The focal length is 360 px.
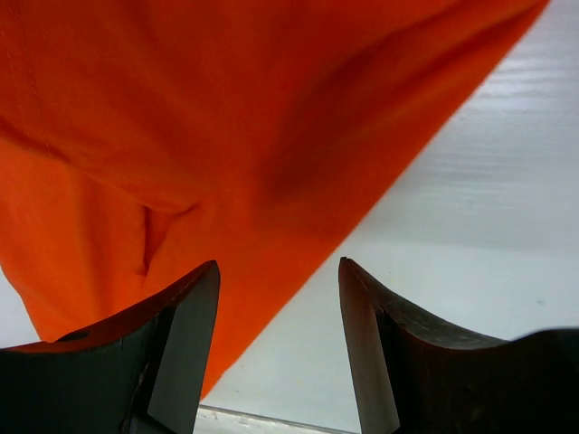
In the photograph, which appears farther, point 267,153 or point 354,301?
point 267,153

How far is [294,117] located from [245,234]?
7.4 centimetres

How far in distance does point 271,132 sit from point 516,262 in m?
0.137

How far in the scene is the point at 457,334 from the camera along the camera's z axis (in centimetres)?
7.2

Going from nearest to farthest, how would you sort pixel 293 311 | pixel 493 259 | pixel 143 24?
pixel 143 24, pixel 493 259, pixel 293 311

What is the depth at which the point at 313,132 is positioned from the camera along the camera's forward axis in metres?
0.141

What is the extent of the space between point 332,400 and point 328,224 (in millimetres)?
244

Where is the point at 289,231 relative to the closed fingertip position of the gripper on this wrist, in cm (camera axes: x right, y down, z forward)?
(0.5, -1.4, 3.1)

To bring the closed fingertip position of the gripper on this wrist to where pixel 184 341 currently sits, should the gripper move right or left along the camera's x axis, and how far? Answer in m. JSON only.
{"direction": "left", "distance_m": 0.025}

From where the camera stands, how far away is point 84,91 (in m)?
0.136

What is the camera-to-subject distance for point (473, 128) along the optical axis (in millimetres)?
135

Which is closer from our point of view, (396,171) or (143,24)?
(143,24)

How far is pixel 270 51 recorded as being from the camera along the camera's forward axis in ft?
0.388

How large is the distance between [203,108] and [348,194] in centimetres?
7.3

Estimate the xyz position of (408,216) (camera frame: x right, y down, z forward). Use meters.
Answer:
(0.056, -0.002, 0.172)

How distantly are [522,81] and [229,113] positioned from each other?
10.4 cm

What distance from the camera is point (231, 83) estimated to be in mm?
128

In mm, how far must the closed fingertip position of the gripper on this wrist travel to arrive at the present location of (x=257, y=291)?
87

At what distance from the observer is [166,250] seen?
208 millimetres

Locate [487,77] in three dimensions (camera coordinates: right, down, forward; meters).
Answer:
(0.067, -0.049, 0.122)

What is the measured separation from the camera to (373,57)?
4.54 inches

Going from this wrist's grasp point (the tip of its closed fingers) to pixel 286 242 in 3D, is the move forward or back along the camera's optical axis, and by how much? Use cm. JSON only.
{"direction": "forward", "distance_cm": 3.8}

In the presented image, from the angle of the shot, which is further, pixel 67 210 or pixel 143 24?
pixel 67 210

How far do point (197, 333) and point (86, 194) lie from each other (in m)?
0.120

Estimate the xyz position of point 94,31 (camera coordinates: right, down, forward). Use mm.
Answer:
(-68, -65, 122)

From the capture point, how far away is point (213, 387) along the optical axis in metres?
0.386

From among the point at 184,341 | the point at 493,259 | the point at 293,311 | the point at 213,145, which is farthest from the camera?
the point at 293,311
